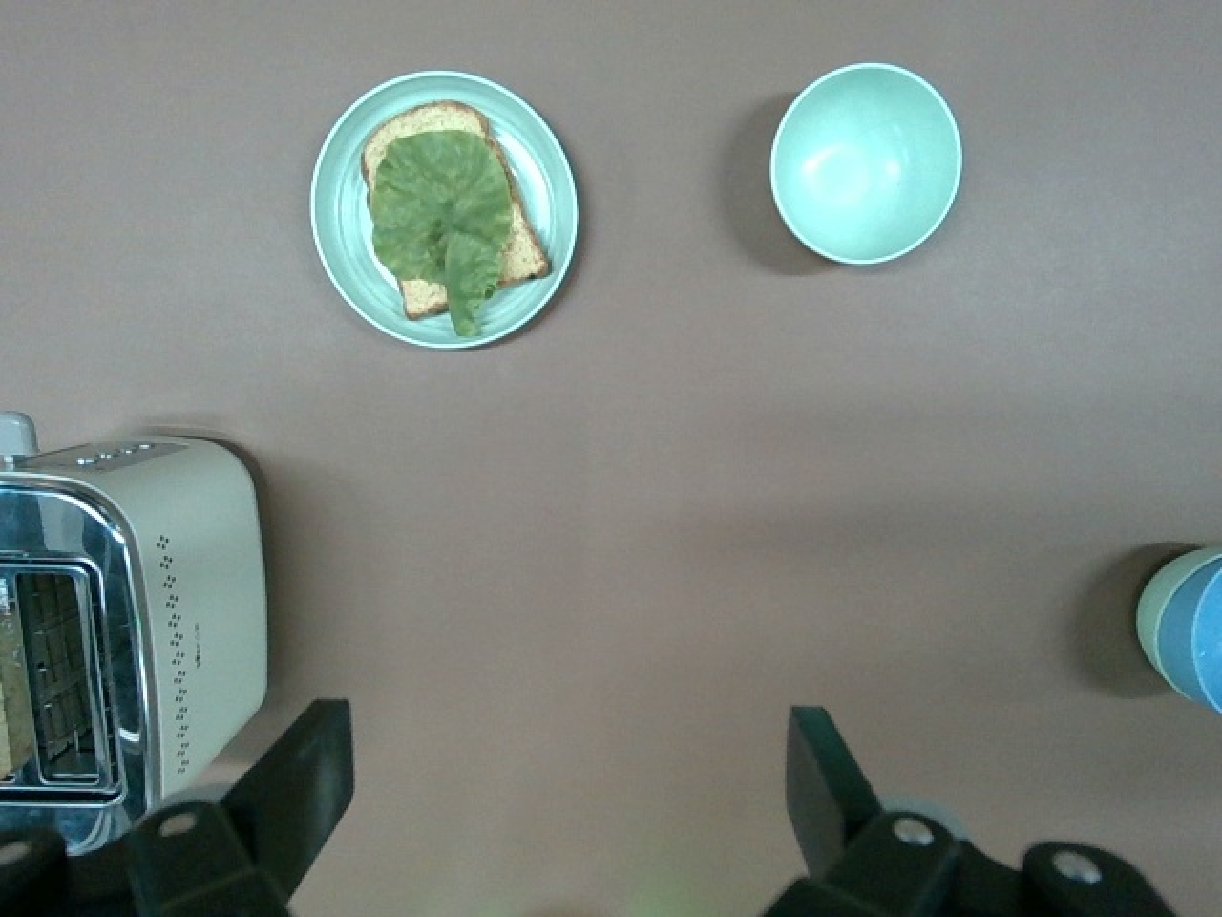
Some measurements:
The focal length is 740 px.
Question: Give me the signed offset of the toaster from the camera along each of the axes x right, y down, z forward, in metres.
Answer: (-0.292, 0.077, 0.444)

